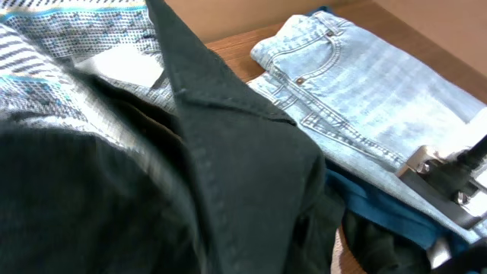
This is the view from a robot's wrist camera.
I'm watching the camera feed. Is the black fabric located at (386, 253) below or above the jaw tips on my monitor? Below.
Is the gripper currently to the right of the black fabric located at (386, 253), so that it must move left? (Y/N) N.
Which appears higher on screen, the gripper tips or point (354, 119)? Point (354, 119).
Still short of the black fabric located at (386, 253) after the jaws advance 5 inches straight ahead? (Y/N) N.
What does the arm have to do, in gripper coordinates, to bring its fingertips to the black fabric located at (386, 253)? Right by 5.1 inches, then down by 4.7 inches, then forward by 3.2 inches.
